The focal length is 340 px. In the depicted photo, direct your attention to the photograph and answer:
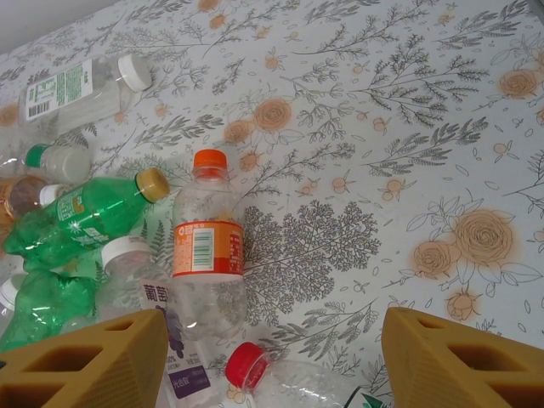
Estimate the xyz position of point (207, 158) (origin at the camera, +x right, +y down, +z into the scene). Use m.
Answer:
(-0.058, -0.040, 0.298)

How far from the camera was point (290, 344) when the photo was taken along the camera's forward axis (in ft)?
0.889

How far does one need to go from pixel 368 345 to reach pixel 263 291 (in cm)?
9.4

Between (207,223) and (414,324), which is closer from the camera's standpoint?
(414,324)

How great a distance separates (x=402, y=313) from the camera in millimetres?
85

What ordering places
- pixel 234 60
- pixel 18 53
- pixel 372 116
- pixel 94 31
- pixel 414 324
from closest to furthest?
pixel 414 324 < pixel 372 116 < pixel 234 60 < pixel 94 31 < pixel 18 53

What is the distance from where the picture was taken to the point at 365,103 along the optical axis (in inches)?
12.66

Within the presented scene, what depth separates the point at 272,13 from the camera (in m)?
0.390

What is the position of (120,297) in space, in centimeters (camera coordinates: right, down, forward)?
(-12.1, 7.5, 26.5)

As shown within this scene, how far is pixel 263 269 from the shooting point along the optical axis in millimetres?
297

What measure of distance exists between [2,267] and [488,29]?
56.4 centimetres

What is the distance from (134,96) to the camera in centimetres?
40.7

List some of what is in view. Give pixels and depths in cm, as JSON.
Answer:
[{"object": "white-capped bottle", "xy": [77, 89], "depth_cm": 37.7}, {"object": "green bottle", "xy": [81, 221], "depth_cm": 29.6}, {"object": "purple-labelled bottle", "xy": [176, 347], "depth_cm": 25.5}, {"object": "orange-capped bottle", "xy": [208, 256], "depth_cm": 25.3}]

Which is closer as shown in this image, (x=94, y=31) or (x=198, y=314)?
(x=198, y=314)

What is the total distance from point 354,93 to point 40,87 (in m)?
0.366

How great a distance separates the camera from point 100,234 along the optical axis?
305 mm

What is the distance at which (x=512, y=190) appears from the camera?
0.263 metres

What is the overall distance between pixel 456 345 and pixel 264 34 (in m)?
0.388
